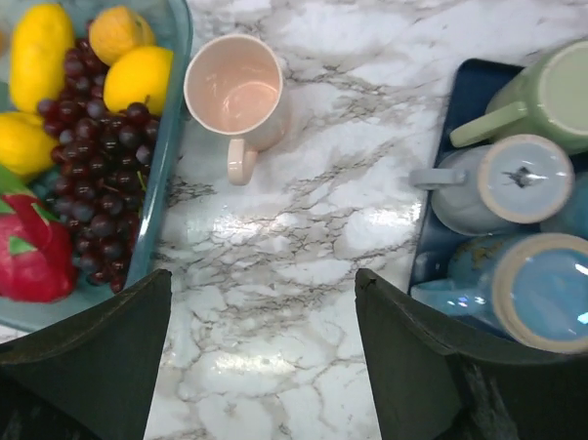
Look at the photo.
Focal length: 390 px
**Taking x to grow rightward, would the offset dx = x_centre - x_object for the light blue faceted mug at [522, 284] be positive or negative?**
negative

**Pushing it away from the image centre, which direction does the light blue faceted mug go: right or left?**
right

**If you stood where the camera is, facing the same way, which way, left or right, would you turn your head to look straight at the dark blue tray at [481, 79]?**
right

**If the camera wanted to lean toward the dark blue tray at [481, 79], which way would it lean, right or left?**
right

